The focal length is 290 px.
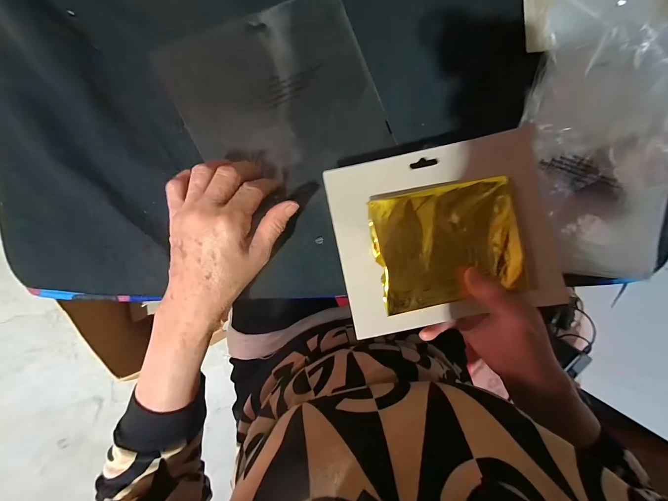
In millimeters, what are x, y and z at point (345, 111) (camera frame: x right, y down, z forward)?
(12, -149, 312)

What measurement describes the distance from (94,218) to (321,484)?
31.8 centimetres

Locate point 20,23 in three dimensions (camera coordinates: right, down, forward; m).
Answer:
(-0.284, -0.205, 0.262)

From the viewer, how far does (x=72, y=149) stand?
0.932 ft

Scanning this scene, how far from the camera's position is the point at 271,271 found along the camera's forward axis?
32.5cm

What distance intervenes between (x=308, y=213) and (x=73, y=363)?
3.782 feet

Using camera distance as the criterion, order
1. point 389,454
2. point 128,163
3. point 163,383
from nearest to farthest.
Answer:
point 389,454 → point 163,383 → point 128,163

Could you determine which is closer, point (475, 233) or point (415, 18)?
point (475, 233)

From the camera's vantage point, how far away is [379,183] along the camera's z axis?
0.282 m

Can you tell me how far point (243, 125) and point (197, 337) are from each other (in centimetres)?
21.5

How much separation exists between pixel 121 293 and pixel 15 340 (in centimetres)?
101.6

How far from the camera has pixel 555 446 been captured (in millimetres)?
218

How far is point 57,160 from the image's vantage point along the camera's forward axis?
0.284 metres

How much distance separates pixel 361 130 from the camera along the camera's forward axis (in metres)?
0.320

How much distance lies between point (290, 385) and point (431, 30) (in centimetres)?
43.5

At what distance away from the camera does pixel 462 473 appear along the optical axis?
20.1cm

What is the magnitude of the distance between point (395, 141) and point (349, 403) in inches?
10.75

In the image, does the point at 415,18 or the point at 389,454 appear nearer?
the point at 389,454

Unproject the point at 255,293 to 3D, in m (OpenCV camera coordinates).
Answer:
(-0.089, 0.048, 0.326)

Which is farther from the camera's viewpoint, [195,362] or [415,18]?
[415,18]

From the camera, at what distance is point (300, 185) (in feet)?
1.054

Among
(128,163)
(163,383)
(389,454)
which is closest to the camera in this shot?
(389,454)

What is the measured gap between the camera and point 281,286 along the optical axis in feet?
1.071
